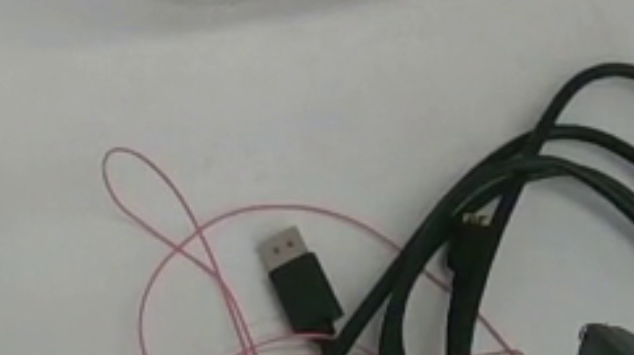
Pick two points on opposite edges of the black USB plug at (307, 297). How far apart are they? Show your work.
Actual size ~ 4.3 cm
Opposite edges: (276, 235), (325, 334)
Apparent size = sqrt((325 - 276)**2 + (334 - 235)**2) = 110 px
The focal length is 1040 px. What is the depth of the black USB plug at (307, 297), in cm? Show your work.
Depth = focal length * actual size / apparent size = 1040 * 4.3 / 110 = 40.7 cm
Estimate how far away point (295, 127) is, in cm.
42.5
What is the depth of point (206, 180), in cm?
41.1
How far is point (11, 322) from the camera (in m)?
0.380
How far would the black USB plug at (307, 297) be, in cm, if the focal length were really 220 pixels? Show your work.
Depth = focal length * actual size / apparent size = 220 * 4.3 / 110 = 8.6 cm
